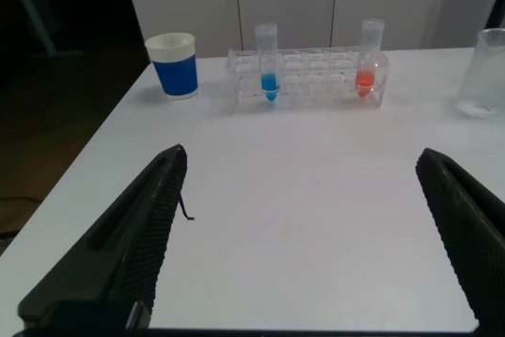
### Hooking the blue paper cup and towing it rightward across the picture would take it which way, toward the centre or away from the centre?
toward the centre

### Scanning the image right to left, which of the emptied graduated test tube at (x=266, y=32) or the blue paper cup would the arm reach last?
the blue paper cup

